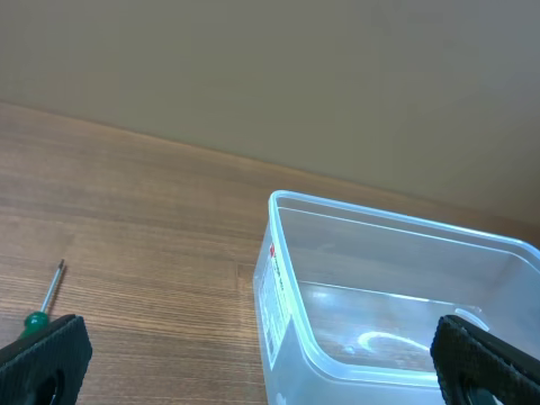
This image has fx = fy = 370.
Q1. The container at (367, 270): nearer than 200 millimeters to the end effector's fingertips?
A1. no

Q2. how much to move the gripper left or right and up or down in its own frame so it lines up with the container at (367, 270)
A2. right: 110 millimeters, down: 164 millimeters

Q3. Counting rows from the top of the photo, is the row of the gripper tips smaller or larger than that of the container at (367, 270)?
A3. larger

